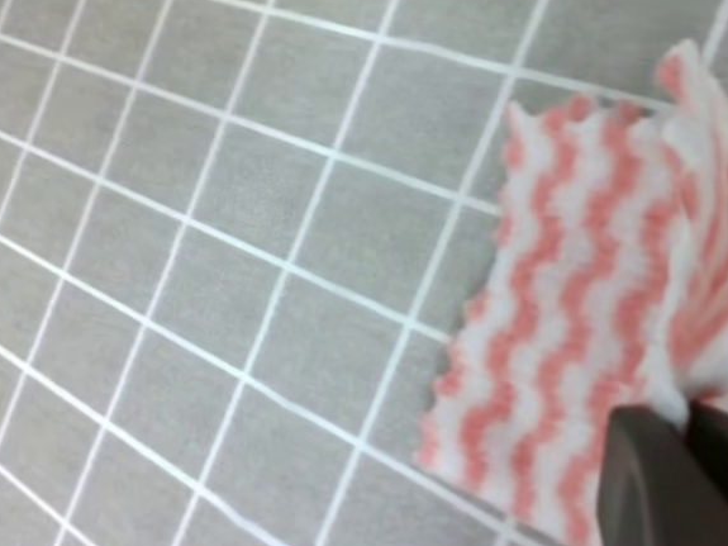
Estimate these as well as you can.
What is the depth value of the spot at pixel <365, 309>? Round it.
Around 24 cm
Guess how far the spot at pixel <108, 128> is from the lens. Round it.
Around 30 cm
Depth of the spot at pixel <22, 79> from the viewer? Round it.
Around 32 cm
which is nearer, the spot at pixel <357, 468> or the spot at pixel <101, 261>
The spot at pixel <357, 468>
